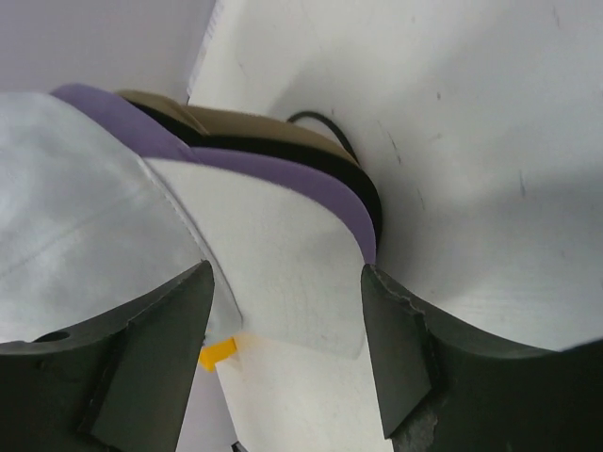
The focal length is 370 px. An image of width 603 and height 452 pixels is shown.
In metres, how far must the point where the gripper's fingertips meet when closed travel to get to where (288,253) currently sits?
0.040

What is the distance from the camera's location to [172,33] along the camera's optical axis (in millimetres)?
470

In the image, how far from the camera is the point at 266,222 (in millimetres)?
183

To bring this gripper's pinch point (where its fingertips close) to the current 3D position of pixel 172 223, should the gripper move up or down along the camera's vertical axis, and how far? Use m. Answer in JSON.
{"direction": "up", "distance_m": 0.021}

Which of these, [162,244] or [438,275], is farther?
[438,275]

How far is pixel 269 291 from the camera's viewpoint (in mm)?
202

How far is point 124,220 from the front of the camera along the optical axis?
0.180 metres

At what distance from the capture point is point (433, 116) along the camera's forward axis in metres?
0.205

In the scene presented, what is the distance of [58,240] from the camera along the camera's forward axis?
0.583ft

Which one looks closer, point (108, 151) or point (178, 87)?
point (108, 151)

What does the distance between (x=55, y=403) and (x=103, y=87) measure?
58.8 centimetres

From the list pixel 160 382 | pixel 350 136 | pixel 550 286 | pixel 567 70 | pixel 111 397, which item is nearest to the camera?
pixel 111 397

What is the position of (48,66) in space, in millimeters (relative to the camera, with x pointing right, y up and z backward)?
(-313, 204, -450)

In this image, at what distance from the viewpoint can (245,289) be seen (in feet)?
0.667

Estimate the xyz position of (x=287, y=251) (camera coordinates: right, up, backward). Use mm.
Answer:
(-7, -10, -189)

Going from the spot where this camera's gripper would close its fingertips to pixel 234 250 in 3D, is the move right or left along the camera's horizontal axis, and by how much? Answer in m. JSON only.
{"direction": "left", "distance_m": 0.029}

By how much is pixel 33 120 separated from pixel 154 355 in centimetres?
14.4

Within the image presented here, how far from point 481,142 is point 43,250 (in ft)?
0.730

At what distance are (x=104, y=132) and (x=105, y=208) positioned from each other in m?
0.036

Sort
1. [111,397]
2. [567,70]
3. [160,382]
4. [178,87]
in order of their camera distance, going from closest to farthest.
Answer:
[111,397], [160,382], [567,70], [178,87]

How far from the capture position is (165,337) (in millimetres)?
100

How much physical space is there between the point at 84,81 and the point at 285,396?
20.89 inches

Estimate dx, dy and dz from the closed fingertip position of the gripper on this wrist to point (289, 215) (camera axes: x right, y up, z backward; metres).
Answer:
(0.000, 0.025, -0.031)

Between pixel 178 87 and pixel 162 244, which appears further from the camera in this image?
pixel 178 87

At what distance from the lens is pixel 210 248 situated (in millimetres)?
191

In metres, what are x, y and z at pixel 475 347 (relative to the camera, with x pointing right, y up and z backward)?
(0.033, -0.022, -0.070)

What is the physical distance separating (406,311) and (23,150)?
0.183m
